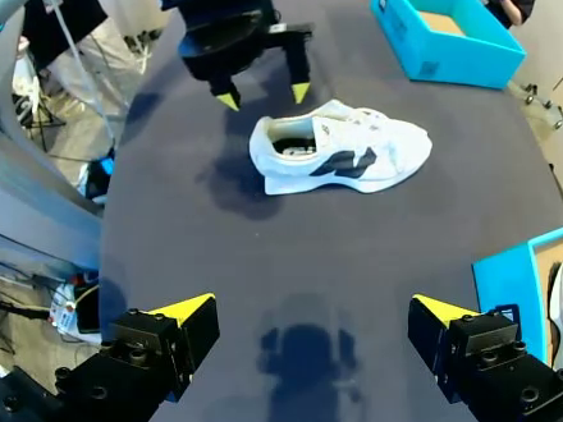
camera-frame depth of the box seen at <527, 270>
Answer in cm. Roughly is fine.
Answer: Approx. 25 centimetres.
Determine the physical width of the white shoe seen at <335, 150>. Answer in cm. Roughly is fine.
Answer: Approx. 13 centimetres.
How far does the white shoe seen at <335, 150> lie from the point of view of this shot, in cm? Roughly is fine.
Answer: Approx. 35 centimetres.
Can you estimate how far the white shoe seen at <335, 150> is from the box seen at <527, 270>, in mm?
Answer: Approx. 303 millimetres.
